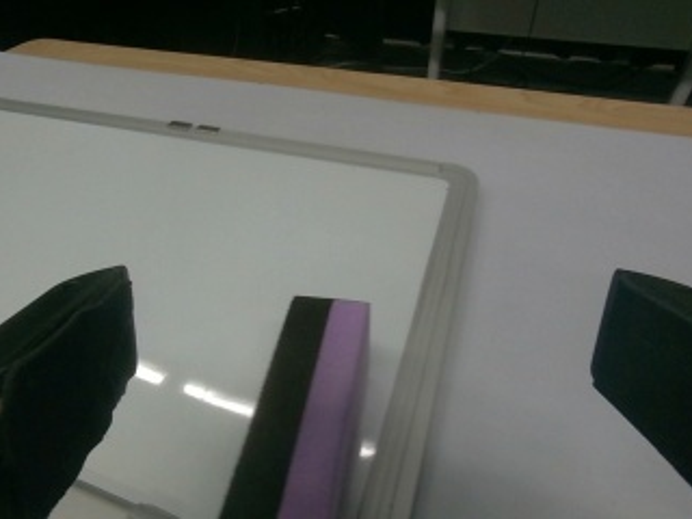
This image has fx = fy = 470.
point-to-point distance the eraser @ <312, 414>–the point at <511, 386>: 11.0 cm
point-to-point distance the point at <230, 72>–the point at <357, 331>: 42.3 cm
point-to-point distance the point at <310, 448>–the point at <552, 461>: 10.9 cm
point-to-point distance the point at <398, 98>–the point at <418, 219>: 20.9 cm
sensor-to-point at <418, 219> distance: 28.0 cm
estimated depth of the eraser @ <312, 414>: 13.8 cm
